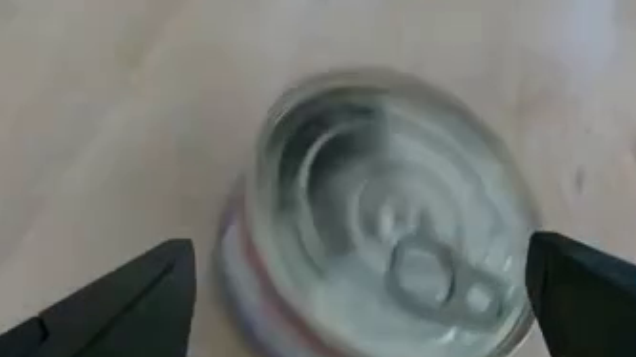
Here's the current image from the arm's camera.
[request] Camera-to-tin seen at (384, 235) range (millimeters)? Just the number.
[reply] 169
